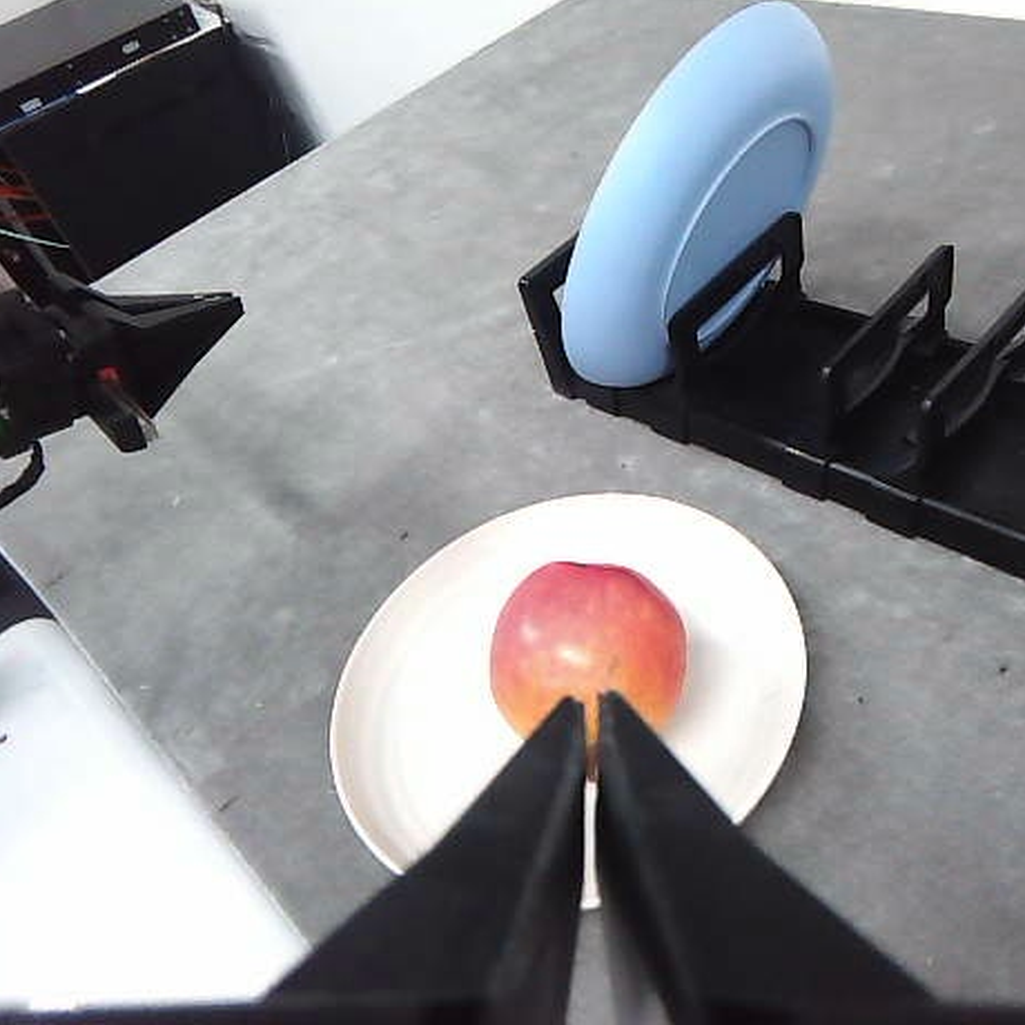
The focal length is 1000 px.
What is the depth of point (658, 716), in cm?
38.3
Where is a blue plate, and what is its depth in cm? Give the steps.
Location: (725, 150)
Edges: (567, 347), (821, 37)
Apparent size = sqrt((821 - 567)**2 + (347 - 37)**2) = 401 px
Physical size ~ 18.2 cm
Distance = focal length * physical size / apparent size = 1000 * 18.2 / 401 = 45.4 cm
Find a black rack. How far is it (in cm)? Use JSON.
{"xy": [1010, 457], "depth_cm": 46.4}
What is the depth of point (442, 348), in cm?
65.2
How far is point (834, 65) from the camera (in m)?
0.797
